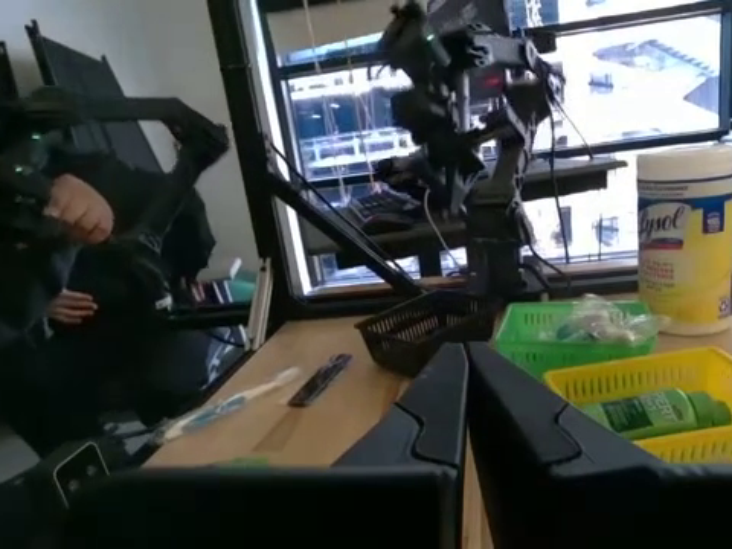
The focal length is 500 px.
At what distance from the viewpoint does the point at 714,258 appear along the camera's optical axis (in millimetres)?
500

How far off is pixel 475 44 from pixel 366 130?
2807 mm

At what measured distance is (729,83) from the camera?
2.84 m

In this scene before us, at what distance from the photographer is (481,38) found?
600 mm

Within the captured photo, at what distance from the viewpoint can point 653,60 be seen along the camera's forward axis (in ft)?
9.61

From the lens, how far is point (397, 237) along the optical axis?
3.457ft

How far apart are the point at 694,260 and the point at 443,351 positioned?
536mm

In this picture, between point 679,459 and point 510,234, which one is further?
point 510,234

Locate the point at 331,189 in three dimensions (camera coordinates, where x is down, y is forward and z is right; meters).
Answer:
(-0.581, 3.464, -0.223)

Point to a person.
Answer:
(83, 206)

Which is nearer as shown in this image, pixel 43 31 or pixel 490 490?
pixel 490 490

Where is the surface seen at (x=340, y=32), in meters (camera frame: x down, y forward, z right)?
(-1.507, 3.124, -0.149)

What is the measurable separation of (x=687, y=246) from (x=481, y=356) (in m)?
0.53

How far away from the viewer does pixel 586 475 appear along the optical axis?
5.2 centimetres

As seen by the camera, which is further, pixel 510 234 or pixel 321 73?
pixel 321 73

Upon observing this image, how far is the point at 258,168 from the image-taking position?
2.507 ft

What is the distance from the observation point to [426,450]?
6.1cm

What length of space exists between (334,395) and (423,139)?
11.83 inches
